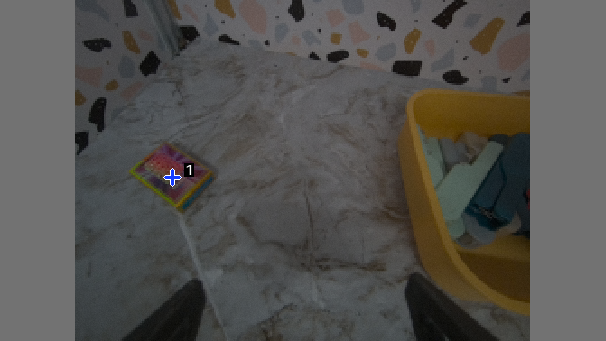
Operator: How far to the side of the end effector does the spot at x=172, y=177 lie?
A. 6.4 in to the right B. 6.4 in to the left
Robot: B
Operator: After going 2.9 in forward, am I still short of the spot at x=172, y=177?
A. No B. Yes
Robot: B
